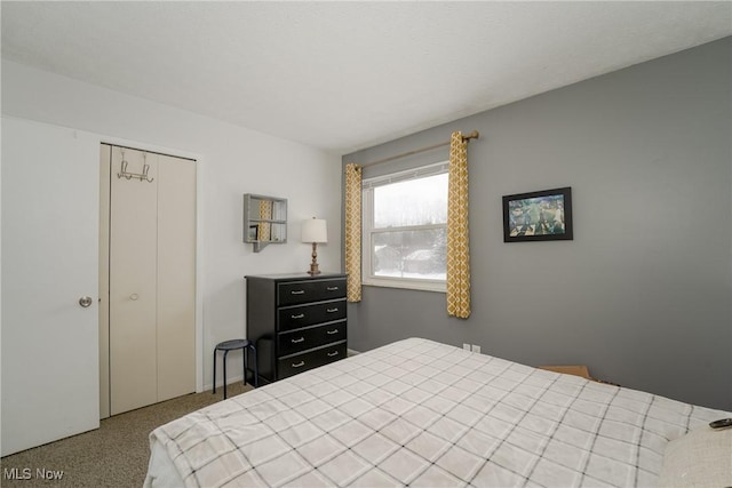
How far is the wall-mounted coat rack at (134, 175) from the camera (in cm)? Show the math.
Endpoints: (116, 174), (154, 180)
Actual size ≈ 31.7 cm
Size in the image = √((154 - 116)² + (180 - 174)²) = 38 px
Focal length ≈ 310 px
Depth = focal length · actual size / size in the image = 310 · 31.7 / 38 = 258.6 cm
